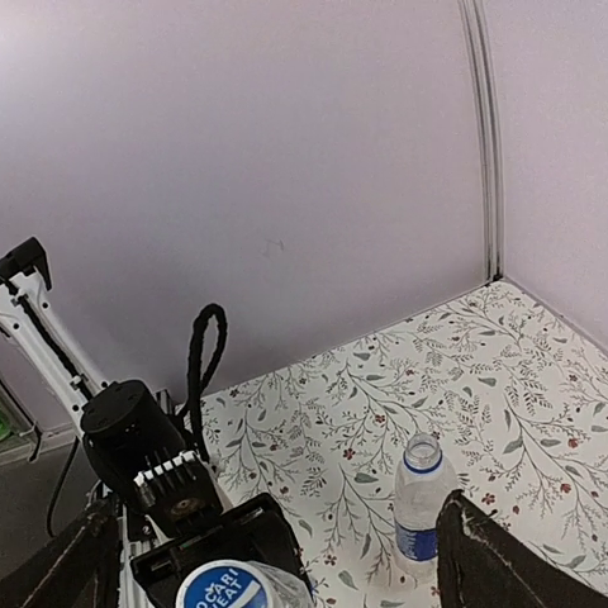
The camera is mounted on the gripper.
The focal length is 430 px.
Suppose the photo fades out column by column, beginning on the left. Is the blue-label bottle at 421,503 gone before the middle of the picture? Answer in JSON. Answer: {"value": "no"}
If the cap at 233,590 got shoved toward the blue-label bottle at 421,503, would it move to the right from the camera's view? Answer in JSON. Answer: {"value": "yes"}
